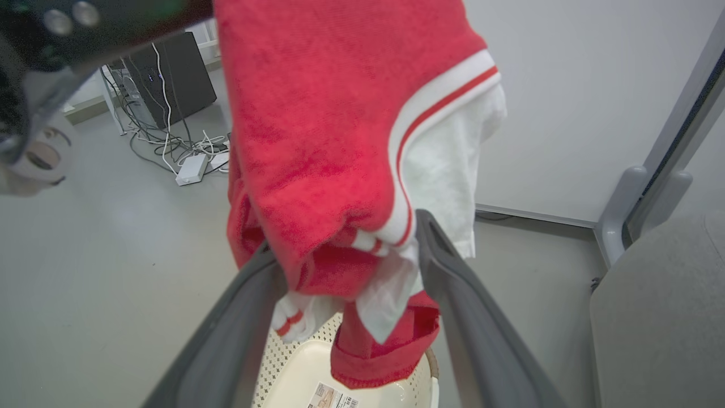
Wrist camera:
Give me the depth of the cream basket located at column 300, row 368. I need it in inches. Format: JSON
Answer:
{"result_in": 20.4}
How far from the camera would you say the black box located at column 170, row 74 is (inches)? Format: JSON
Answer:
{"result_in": 65.9}
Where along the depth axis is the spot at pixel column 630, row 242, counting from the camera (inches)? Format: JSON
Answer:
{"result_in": 24.1}
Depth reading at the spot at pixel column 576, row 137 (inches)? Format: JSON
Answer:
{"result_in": 21.8}
